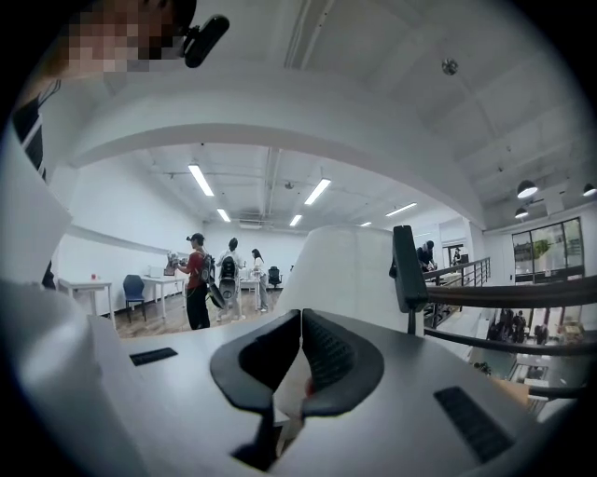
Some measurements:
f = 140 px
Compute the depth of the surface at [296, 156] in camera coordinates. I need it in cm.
Somewhere near 299.8 centimeters.
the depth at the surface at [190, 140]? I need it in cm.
Maybe 93.1 centimeters.
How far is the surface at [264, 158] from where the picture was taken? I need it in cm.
It's about 291.8 centimeters away.
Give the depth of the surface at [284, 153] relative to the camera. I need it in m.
Close to 2.884 meters.
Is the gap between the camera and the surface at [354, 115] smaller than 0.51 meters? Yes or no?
no
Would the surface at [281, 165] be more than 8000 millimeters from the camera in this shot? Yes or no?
no
